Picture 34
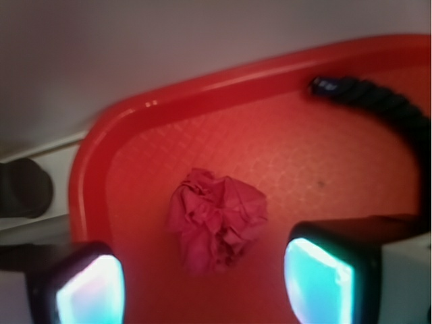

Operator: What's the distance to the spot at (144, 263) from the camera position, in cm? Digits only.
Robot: 15.1
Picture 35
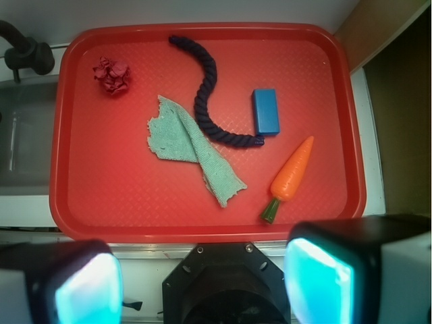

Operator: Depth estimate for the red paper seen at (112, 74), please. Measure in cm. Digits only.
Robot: 30.4
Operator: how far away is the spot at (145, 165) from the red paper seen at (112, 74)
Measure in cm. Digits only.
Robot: 13.6
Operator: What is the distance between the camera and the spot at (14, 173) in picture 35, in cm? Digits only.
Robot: 32.0
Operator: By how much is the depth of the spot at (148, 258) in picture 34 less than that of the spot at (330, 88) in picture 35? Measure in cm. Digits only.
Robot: 17.6
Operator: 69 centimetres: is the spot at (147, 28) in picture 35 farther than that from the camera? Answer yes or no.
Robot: No.
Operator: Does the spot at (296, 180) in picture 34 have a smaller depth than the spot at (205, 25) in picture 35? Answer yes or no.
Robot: Yes.
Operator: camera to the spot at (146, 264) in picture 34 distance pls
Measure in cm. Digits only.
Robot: 15.0
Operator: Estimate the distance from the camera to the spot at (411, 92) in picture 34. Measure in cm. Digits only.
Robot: 14.2
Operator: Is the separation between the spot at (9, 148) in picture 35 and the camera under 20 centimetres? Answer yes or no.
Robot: No.
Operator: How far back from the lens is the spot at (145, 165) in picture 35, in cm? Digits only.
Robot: 31.0
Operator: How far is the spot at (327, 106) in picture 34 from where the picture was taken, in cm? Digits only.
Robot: 15.2
